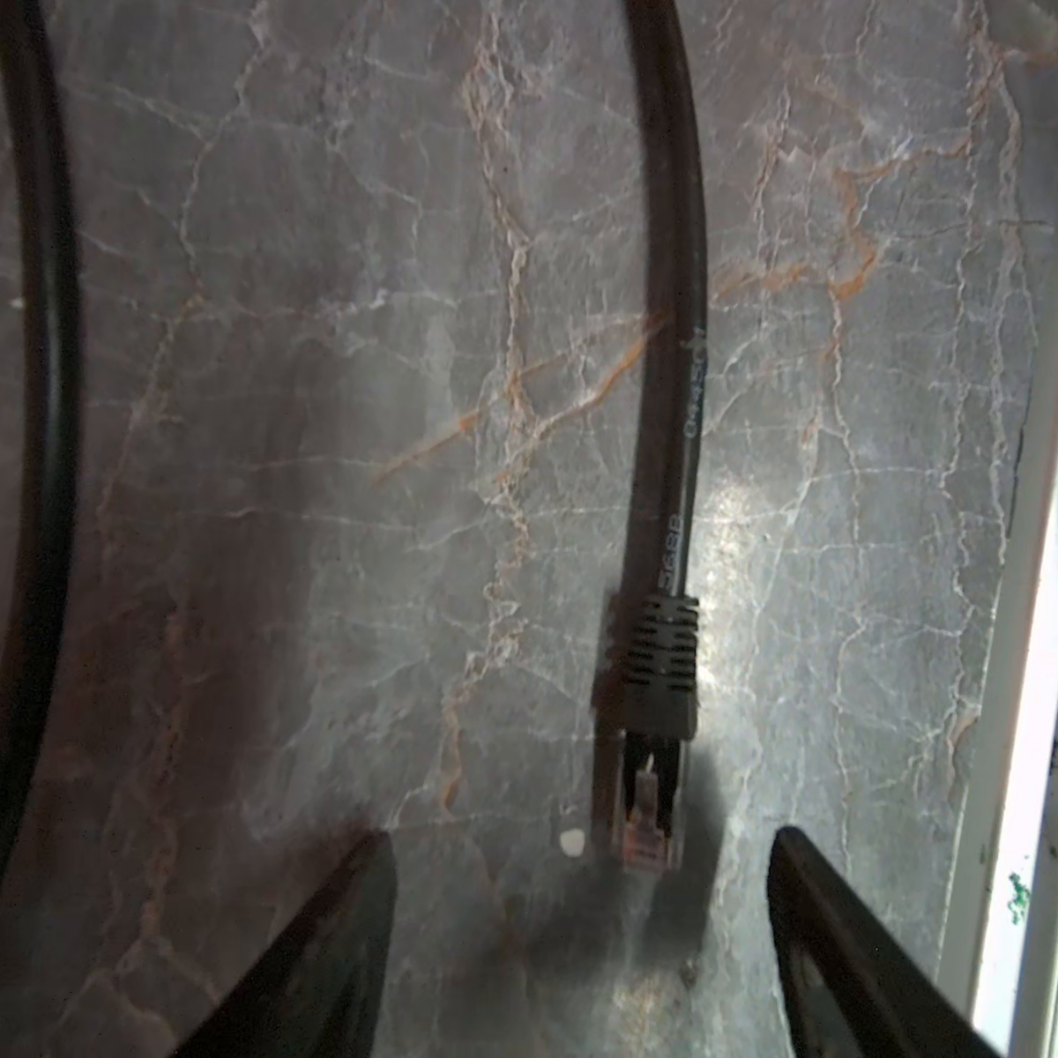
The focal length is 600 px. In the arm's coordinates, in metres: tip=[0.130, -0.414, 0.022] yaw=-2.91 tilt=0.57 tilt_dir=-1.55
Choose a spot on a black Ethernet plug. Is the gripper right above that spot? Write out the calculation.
Black Ethernet plug: at (650, 677)
Where the gripper would land: (566, 836)
Offset right in the image: about 0.012 m
Offset up in the image: about 0.027 m
Image right, in the arm's axes = (cos(yaw), sin(yaw)) = (cos(-2.91), sin(-2.91)) = (-0.973, -0.230)
Image up, in the arm's axes = (-sin(yaw), cos(yaw)) = (0.230, -0.973)
Move = offset right * image right + offset up * image up = 0.012 * (-0.973, -0.230) + 0.027 * (0.230, -0.973) = (-0.005, -0.029) m
New position = tip + move = (0.130, -0.414) + (-0.005, -0.029) = (0.125, -0.443) m
Length of the move = sqrt((-0.005)^2 + (-0.029)^2) = 0.029 m
Lined up (within 0.02 m)? 0.029 >= 0.02, so no
